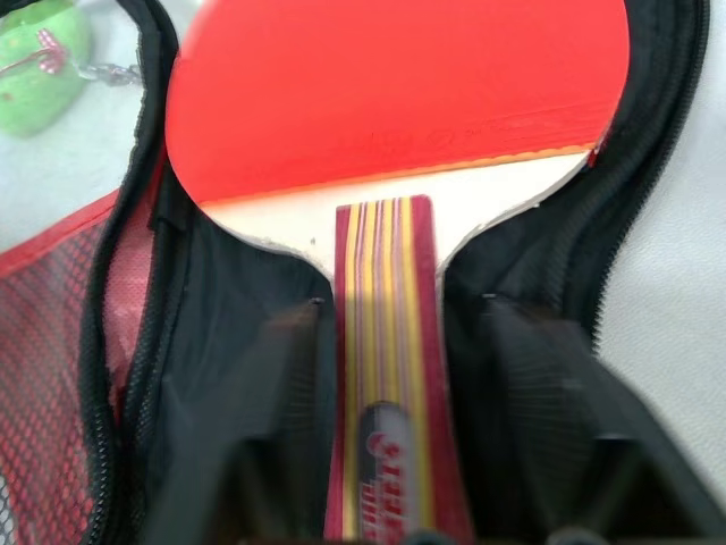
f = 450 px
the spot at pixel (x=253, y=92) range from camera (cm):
14.4
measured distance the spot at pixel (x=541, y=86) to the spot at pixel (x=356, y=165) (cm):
5.1
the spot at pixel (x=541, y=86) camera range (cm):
11.4
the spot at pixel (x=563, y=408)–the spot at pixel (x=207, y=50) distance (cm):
15.4
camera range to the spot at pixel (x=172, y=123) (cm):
14.8
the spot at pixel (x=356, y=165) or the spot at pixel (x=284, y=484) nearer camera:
spot at pixel (x=284, y=484)
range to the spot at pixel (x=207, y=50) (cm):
15.4
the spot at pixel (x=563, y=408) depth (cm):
6.9
